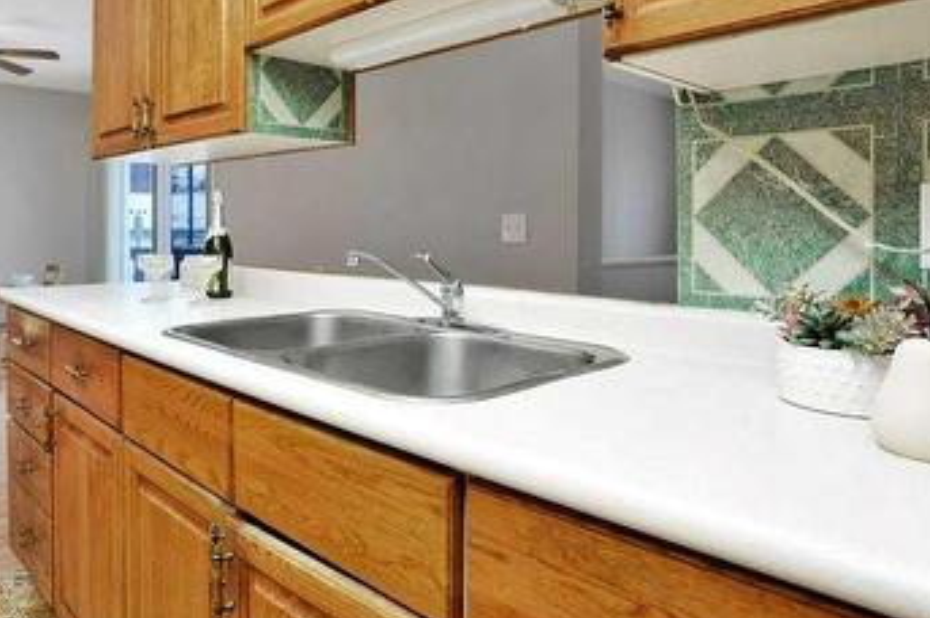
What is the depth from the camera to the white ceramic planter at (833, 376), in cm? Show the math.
Edges: (776, 371), (877, 389)
True size across the line of sight ≈ 12.1 cm
Size in pixels = √((877 − 776)² + (389 − 371)²) = 103 px
Focal length ≈ 690 px
Distance = focal length × true size ÷ size in pixels = 690 × 12.1 ÷ 103 = 81.1 cm
